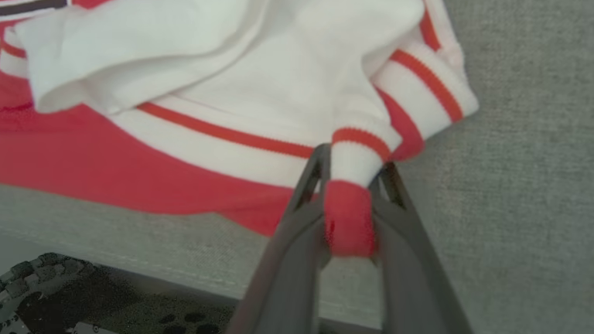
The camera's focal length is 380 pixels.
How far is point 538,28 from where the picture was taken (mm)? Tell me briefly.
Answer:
Roughly 92 millimeters from the viewpoint.
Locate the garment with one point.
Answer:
150,139
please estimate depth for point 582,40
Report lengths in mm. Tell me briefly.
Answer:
89 millimeters.
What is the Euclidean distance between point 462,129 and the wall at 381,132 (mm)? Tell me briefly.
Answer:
I don't see a wall.
